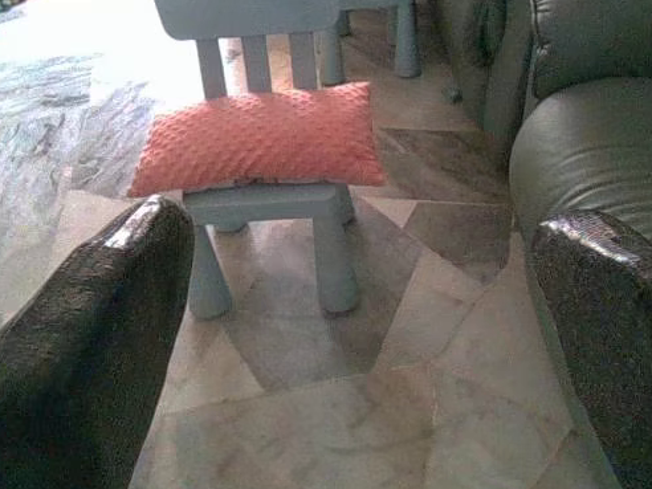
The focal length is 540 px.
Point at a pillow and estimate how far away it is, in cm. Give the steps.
Pixel: (296, 134)
Endpoints: (146, 143), (371, 133)
Span in pixels = sqrt((371 - 146)^2 + (143 - 133)^2) = 225 px
Actual span: about 39.8 cm
Depth = focal length * actual span / span in pixels = 540 * 39.8 / 225 = 95.5 cm
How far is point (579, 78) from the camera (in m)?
0.803
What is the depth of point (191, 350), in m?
1.044
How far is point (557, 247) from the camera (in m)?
0.095
